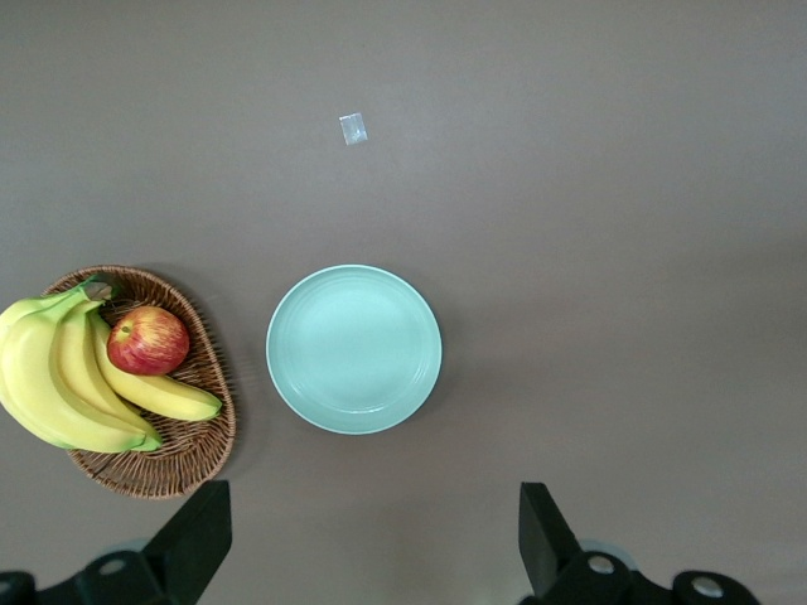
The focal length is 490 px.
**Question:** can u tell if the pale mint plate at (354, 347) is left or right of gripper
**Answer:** Left

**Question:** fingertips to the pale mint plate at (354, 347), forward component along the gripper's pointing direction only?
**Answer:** Approx. 407 mm

